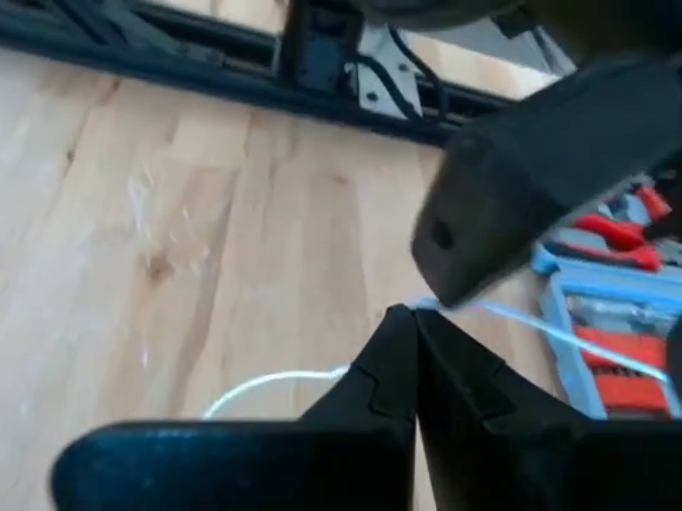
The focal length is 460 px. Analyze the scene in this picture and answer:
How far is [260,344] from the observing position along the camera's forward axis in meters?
0.236

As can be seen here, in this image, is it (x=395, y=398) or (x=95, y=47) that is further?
(x=95, y=47)

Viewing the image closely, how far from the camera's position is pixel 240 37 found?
1.192ft

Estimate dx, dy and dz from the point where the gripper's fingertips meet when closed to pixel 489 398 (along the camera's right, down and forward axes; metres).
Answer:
(0.003, 0.002, -0.046)

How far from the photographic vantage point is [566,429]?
0.038m

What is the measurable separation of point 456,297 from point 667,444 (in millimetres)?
61

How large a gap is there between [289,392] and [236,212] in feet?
0.382

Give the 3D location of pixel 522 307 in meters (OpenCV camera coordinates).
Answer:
(0.120, 0.034, 0.295)

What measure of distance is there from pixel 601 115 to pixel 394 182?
280mm

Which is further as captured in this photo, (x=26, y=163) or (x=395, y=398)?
(x=26, y=163)

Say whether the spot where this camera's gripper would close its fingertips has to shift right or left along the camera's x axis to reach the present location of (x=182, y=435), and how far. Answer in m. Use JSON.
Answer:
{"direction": "left", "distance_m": 0.029}

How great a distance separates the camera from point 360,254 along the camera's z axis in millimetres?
289

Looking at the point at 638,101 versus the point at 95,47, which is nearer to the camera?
the point at 638,101

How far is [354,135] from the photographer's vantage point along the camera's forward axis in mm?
360

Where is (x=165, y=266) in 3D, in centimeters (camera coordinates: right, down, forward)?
(-9.3, 0.6, 24.9)

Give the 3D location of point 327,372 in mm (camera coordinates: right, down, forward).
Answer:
(-6, 60, 236)

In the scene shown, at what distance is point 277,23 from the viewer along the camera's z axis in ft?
1.415

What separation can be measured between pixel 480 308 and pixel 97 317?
0.213m

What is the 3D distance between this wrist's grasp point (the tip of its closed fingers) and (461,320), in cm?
17.9

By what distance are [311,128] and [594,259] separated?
0.228 metres

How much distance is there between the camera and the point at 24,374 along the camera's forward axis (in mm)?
202

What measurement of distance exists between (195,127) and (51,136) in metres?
0.084

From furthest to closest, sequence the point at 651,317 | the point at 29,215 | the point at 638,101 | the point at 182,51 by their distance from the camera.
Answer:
the point at 182,51
the point at 651,317
the point at 29,215
the point at 638,101

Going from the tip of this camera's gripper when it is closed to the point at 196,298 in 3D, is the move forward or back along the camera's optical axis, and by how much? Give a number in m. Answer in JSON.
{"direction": "forward", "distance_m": 0.134}

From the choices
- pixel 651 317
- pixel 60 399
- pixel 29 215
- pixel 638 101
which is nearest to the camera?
pixel 638 101

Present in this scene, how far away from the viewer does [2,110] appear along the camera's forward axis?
11.19 inches

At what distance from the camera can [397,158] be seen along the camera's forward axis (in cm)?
35.7
